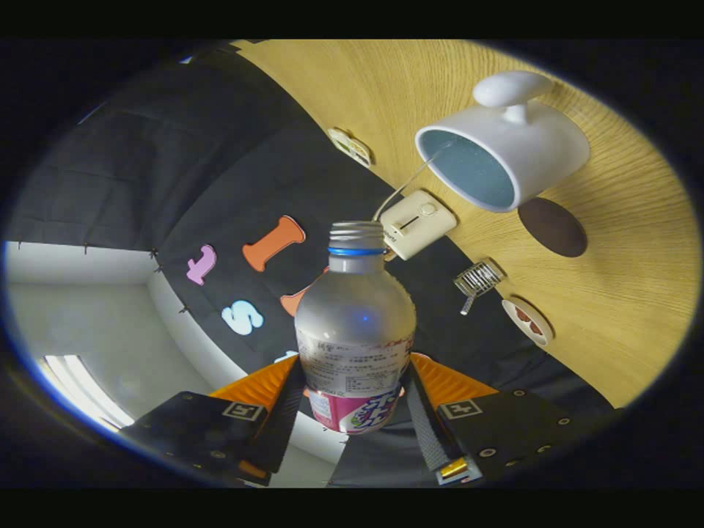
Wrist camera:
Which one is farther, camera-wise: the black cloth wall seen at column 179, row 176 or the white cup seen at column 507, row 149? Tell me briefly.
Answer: The black cloth wall, I'd say.
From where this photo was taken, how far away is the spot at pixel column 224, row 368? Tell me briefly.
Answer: Estimated at 48.1 inches.
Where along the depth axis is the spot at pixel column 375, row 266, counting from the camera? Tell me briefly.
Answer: Roughly 4.3 inches.
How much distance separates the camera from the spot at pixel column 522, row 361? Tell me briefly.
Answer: Its depth is about 31.7 inches.
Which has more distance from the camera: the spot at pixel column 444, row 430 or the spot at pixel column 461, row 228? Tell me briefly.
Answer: The spot at pixel column 461, row 228.
